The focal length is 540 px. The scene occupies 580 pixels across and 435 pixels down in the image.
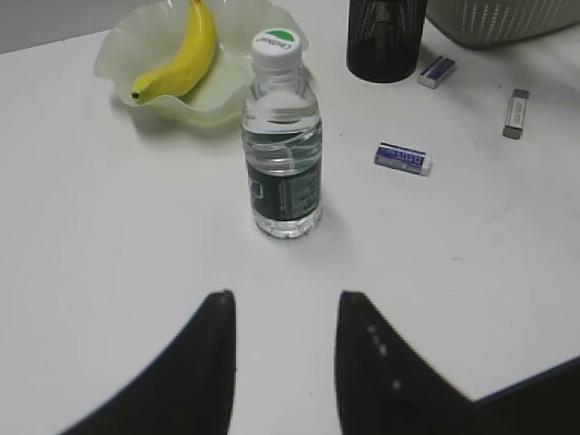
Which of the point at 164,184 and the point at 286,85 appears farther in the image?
the point at 164,184

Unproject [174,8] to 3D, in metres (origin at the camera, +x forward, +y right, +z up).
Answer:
(0.594, -0.131, 0.237)

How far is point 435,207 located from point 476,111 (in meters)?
0.140

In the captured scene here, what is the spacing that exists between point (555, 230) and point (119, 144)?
39.9cm

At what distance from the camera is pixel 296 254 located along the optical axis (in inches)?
17.09

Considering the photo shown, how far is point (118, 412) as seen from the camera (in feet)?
0.242

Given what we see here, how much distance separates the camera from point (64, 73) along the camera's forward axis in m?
0.605

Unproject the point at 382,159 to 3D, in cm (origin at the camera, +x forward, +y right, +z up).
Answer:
(49.1, 8.5, 5.3)

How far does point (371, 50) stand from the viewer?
556 mm

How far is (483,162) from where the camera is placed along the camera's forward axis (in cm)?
49.4

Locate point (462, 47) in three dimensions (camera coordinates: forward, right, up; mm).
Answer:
(614, 197, 195)

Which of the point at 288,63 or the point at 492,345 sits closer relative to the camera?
the point at 288,63

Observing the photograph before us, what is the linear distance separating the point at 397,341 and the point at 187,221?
1.240 ft

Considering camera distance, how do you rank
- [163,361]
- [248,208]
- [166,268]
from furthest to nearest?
1. [248,208]
2. [166,268]
3. [163,361]

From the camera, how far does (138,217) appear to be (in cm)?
46.3

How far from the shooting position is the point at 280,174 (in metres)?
0.384

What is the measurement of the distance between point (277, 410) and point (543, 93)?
417 millimetres

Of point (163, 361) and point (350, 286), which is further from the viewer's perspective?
point (350, 286)

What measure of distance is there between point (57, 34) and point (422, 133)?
1.489ft

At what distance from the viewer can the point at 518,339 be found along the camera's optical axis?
38.4cm

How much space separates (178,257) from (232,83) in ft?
0.762

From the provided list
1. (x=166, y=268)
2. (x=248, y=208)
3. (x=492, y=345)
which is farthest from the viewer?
(x=248, y=208)

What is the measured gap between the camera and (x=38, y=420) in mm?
355
